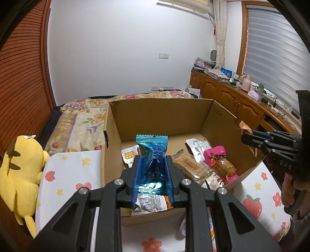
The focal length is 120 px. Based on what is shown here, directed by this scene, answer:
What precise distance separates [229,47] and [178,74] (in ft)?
3.698

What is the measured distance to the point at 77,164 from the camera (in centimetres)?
24.7

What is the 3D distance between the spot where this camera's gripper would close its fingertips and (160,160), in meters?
0.014

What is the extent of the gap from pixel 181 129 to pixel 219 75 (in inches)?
67.37

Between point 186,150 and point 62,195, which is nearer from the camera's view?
point 62,195

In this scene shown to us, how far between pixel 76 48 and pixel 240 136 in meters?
2.090

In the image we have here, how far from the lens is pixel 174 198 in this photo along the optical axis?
68 mm

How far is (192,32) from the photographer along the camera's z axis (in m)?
1.514

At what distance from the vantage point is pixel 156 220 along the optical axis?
0.559 feet

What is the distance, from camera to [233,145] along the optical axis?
0.858 ft

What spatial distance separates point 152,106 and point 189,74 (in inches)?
84.59

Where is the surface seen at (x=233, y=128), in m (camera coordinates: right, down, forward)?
(0.209, 0.000, 0.262)

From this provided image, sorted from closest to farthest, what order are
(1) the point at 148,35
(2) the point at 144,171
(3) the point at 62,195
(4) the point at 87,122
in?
(2) the point at 144,171 < (3) the point at 62,195 < (4) the point at 87,122 < (1) the point at 148,35

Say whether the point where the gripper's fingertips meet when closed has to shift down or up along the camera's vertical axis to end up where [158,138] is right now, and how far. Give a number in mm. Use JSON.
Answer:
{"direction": "up", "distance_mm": 24}

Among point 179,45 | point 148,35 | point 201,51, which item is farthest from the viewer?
point 201,51

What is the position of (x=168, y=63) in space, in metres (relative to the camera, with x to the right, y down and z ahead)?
(0.246, -1.130, 1.827)

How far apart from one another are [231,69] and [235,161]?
6.496 feet

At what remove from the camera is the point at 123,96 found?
4.016 ft

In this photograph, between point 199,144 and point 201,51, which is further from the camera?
point 201,51

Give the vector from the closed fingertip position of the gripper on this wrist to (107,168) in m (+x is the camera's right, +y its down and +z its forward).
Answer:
(-0.059, 0.016, 0.006)

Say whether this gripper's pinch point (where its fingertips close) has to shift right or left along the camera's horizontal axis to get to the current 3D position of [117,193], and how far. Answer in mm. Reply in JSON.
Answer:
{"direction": "left", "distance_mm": 25}

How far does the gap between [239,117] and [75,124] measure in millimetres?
1714

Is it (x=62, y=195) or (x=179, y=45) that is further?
(x=179, y=45)

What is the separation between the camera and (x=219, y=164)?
0.243m

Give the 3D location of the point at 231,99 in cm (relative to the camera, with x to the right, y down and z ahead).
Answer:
(101.0, -38.5, 127.7)

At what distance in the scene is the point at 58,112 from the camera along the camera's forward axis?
785mm

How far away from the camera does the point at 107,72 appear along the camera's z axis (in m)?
1.631
